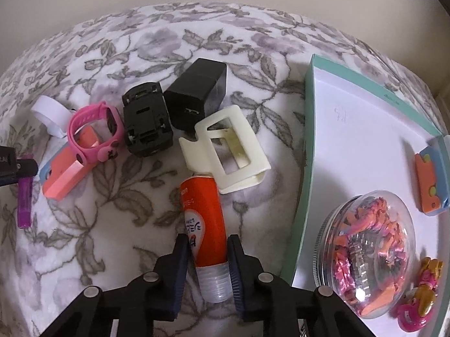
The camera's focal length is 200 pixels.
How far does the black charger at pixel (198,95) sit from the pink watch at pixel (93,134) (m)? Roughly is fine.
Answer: 0.09 metres
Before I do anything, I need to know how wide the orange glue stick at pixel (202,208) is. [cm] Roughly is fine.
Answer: 2 centimetres
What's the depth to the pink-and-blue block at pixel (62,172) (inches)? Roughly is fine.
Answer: 5 inches
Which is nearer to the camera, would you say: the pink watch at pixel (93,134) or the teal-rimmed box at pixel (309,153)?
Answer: the teal-rimmed box
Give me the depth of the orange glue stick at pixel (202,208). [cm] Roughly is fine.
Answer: 11 centimetres
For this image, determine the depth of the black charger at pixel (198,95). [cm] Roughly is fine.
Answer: 12 centimetres
